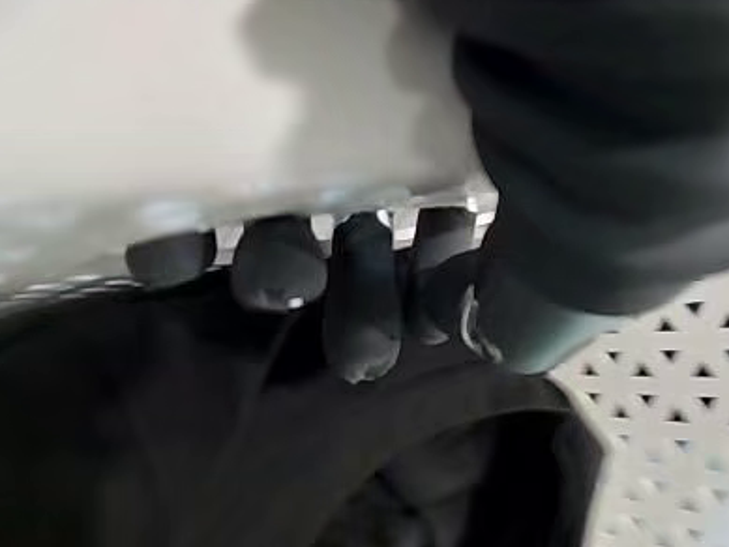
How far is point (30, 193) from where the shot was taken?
0.207 feet

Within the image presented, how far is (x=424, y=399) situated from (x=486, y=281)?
91 millimetres

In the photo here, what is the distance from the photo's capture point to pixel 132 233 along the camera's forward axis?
96 mm

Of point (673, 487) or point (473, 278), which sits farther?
point (673, 487)

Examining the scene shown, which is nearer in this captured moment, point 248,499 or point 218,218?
point 218,218

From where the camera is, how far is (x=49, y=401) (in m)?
0.154

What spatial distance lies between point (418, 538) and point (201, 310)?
115 mm

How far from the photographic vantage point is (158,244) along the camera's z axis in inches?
4.02

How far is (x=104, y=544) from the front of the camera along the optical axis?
0.142 metres

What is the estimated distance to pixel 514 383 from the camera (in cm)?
19.9

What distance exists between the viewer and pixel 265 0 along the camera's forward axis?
60 millimetres

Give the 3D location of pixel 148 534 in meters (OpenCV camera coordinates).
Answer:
(-0.054, 0.065, 0.146)

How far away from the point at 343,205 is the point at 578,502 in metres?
0.172

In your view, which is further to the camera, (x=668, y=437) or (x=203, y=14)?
(x=668, y=437)

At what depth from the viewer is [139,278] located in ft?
0.345

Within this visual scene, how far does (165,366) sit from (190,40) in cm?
11.8

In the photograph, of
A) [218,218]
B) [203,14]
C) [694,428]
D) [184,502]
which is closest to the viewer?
[203,14]

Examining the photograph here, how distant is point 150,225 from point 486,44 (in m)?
0.059

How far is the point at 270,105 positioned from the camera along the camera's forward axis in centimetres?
6.9

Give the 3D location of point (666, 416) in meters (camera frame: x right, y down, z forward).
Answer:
(0.101, 0.048, 0.208)

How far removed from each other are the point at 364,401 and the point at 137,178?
12.0cm

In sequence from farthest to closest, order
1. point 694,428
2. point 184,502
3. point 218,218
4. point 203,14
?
1. point 694,428
2. point 184,502
3. point 218,218
4. point 203,14

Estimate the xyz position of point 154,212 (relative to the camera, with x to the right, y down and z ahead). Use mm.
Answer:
(-31, -9, 84)
